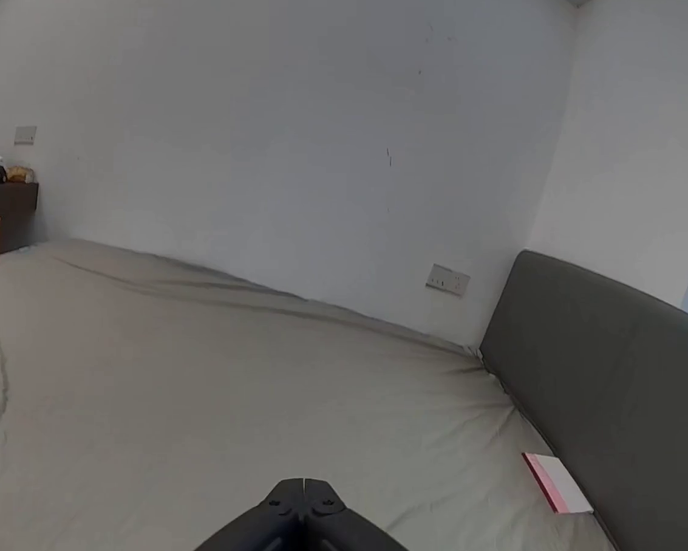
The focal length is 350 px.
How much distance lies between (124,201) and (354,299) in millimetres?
1104

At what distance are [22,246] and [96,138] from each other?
2.469 feet

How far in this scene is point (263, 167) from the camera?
4.312ft

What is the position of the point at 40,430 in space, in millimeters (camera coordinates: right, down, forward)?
(-470, 219, 351)

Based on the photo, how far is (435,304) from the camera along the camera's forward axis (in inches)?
56.94

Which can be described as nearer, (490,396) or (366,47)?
(490,396)

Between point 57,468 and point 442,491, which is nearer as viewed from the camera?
point 57,468

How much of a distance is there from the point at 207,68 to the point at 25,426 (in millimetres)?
1405

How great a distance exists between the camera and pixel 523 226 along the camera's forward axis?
4.532 feet

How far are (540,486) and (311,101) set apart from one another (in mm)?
1454

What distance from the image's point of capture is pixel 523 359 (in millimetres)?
1100

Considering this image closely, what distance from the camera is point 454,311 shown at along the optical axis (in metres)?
1.45

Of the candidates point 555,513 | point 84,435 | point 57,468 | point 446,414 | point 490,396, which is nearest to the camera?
point 57,468

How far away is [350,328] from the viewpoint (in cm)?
123.9

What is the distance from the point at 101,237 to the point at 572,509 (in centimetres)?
196.4

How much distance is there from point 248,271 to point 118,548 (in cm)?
120.2

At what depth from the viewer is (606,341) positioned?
2.466 feet

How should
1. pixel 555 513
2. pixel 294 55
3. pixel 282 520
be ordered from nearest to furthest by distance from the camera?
pixel 282 520, pixel 555 513, pixel 294 55

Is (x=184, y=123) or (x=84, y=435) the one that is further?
(x=184, y=123)

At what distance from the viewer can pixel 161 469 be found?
1.297 feet

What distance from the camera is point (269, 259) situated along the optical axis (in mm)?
1391

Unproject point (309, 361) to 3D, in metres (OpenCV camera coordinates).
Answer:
(-0.091, 0.226, 0.890)

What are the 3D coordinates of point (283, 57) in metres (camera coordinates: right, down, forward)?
(-0.215, -0.894, 1.225)
